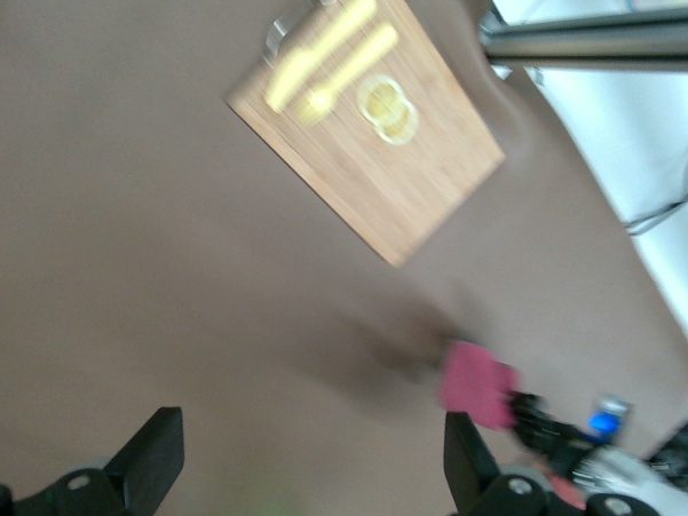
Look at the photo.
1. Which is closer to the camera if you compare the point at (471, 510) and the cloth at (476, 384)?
the point at (471, 510)
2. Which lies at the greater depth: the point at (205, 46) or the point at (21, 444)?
the point at (21, 444)
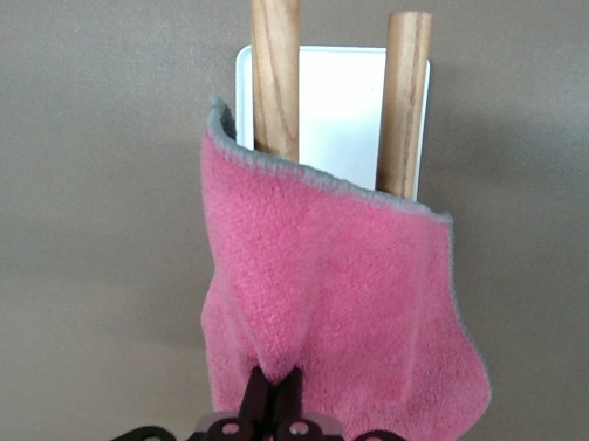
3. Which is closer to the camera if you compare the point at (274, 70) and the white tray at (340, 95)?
the point at (274, 70)
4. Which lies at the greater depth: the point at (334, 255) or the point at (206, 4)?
the point at (206, 4)
